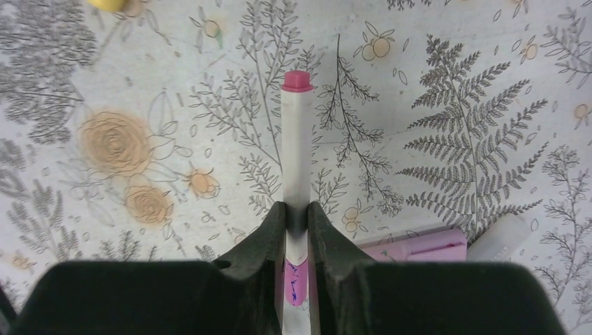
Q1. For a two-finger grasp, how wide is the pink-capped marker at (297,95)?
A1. 1.2 cm.

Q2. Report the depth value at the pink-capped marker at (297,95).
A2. 11.7 cm.

